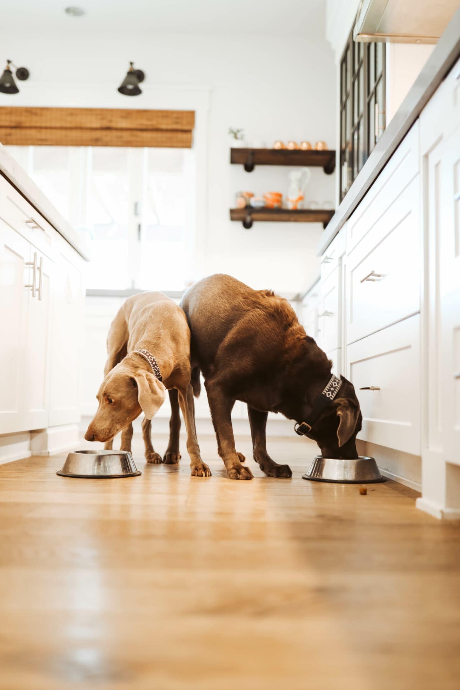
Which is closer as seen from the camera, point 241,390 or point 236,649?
point 236,649

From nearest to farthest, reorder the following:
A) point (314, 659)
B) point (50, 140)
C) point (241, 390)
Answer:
point (314, 659) < point (241, 390) < point (50, 140)

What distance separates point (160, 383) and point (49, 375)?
1.16 meters

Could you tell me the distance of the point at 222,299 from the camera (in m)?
2.65

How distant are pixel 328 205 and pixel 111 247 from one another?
2.27 meters

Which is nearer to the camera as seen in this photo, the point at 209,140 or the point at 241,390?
the point at 241,390

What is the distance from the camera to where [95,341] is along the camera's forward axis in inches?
220

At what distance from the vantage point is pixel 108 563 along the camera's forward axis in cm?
107

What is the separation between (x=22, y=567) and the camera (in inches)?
40.9

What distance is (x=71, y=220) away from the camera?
621cm

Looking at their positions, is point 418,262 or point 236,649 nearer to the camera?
point 236,649

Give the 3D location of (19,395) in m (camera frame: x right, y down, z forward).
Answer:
(-0.96, 0.23, 2.72)

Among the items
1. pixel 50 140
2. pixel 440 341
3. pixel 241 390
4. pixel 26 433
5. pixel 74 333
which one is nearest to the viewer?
pixel 440 341

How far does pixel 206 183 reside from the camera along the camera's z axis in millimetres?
6156

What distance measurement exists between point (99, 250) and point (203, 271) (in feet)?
3.73

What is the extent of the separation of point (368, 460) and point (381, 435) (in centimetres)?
11

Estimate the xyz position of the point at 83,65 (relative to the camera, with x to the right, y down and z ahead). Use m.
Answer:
(-1.52, -2.89, 6.20)

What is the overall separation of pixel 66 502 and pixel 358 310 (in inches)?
62.4

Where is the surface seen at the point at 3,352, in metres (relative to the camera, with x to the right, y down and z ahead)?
(-0.94, 0.03, 2.48)

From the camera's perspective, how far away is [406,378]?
1.97m

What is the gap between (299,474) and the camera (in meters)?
2.55

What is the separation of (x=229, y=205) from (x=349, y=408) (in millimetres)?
4204

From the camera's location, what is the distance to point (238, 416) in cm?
551
